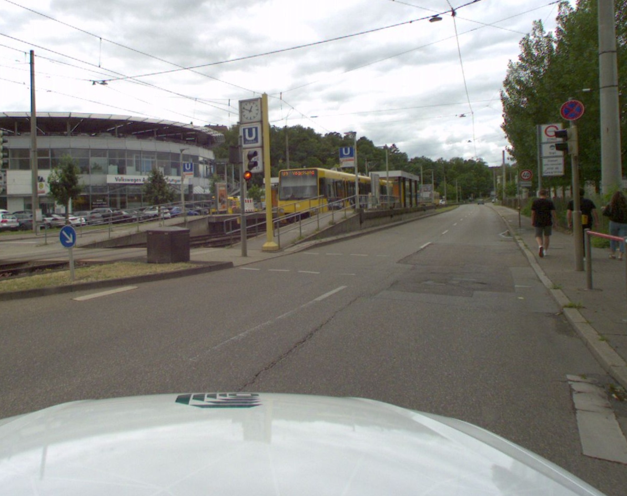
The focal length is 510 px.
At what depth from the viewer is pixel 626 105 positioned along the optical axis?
27419 millimetres

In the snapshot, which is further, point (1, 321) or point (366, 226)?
point (366, 226)

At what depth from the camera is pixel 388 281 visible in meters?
10.2

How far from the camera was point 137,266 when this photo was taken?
1068 centimetres

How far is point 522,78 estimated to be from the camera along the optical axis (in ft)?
95.7

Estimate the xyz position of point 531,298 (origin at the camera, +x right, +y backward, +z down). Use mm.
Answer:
(3213, -8838, 719)

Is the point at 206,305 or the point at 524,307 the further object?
the point at 524,307

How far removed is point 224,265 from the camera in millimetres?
11715

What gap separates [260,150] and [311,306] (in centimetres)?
907

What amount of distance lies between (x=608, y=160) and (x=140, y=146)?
52876 mm

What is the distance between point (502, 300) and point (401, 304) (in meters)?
1.62

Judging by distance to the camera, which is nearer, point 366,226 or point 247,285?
point 247,285

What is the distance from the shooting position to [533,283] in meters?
10.7

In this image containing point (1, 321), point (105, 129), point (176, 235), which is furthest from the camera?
point (105, 129)

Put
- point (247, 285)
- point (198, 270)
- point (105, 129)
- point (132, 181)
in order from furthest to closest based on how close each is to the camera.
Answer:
point (105, 129)
point (132, 181)
point (198, 270)
point (247, 285)

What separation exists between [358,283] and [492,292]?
215 centimetres

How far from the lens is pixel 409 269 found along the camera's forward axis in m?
12.1

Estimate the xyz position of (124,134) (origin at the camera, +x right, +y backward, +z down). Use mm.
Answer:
(-24285, -61010, -14227)

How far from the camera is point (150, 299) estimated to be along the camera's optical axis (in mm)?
7537

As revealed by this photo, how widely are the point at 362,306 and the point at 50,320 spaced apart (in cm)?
428

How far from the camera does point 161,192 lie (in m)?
49.1

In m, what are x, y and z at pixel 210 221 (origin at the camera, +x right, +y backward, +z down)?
(-6.32, -29.89, -1.53)

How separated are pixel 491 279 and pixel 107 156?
57.4 metres
